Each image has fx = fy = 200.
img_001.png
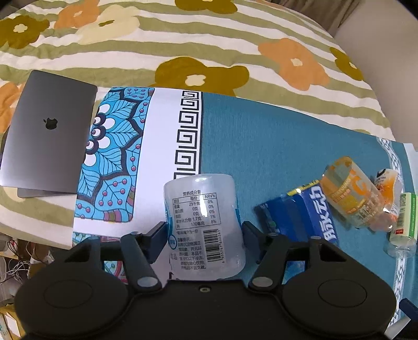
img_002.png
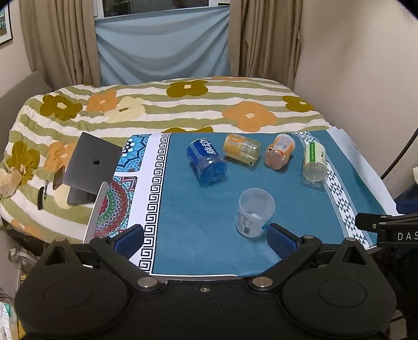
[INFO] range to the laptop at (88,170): 62.3 cm.
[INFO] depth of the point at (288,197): 40.0 cm.
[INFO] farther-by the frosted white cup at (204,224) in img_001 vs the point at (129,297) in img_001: 7.1 cm.
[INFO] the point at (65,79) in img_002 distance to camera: 112.7 cm.
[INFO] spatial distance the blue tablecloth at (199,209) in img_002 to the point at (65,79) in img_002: 162.7 cm.
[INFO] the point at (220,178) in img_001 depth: 13.1 cm.
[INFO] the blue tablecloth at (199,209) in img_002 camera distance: 38.5 cm.
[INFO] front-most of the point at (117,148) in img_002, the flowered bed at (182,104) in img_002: The point at (117,148) in img_002.
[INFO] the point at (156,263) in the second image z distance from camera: 30.9 cm.
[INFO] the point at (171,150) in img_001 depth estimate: 20.0 cm.
